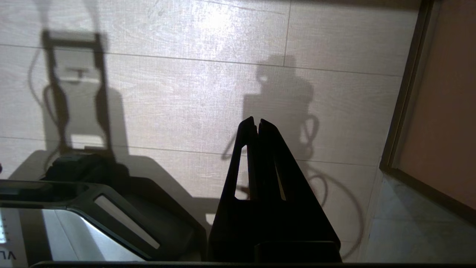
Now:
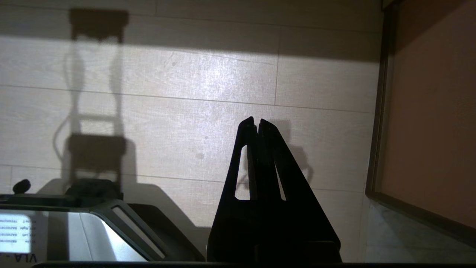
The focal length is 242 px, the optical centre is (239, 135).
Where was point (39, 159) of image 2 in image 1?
[17, 129]
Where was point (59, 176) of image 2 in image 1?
[43, 147]
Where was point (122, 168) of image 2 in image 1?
[111, 139]
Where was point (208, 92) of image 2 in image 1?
[203, 50]
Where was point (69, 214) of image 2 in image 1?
[43, 211]
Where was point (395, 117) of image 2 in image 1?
[430, 84]
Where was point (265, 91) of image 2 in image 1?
[272, 49]
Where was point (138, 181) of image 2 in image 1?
[130, 152]
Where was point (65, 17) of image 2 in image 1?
out of view
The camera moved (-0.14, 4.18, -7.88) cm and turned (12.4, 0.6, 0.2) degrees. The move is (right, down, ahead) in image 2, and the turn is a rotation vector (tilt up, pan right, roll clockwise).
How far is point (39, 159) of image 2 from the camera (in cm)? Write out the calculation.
Same point in image 1: (17, 129)
Lens distortion: small
Without the rotation = (17, 129) rotated by (-12.4, -0.6, -0.2) degrees = (8, 183)
Parallax in x = 8 - 39 = -31 px
Pixels from centre = 8 - 239 = -231 px
Depth = (focal length * move right - pixels from centre * move ahead) / parallax = (242 * (-0.14) - (-231) * (-7.88)) / (-31) = (-33.88 - 1820.28) / (-31) = -1854.16 / (-31) = 59.8 cm
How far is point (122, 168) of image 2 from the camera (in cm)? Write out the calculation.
Same point in image 1: (111, 139)
Lens distortion: small
Without the rotation = (111, 139) rotated by (-12.4, -0.6, -0.2) degrees = (104, 193)
Parallax in y = 193 - 168 = 25 px
Pixels from centre = 193 - 135 = 58 px
Depth = (focal length * move down - pixels from centre * move ahead) / parallax = (242 * 4.18 - 58 * (-7.88)) / 25 = (1011.56 - (-457.04)) / 25 = 1468.6 / 25 = 58.7 cm
